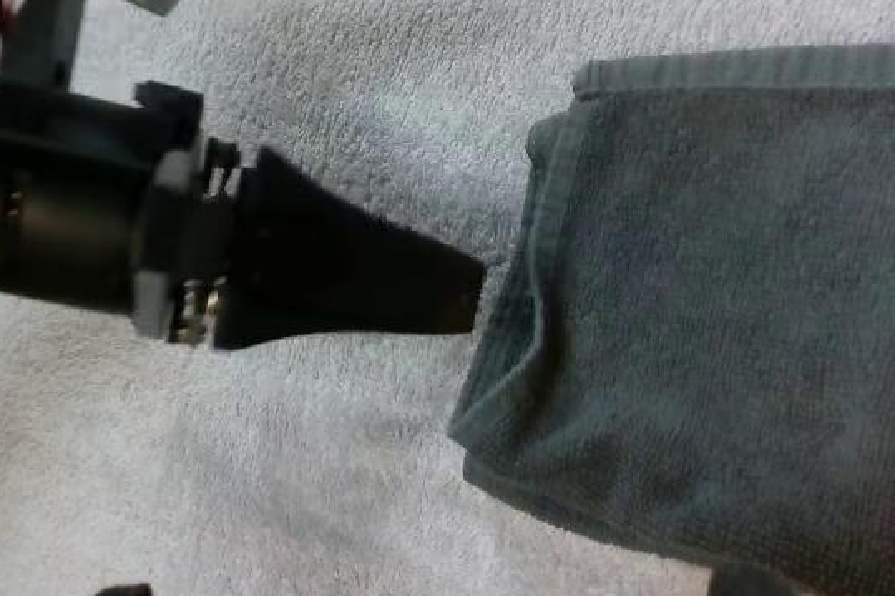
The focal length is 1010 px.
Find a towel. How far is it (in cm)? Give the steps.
Position in the image: (679, 392)
Edges: (673, 57), (673, 553)
Size in the image = 553 - 57 = 496 px
Physical size ≈ 16.1 cm
Depth = focal length * physical size / size in the image = 1010 * 16.1 / 496 = 32.8 cm
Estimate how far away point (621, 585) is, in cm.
32.3
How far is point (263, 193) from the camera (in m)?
0.271
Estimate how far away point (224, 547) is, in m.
0.420
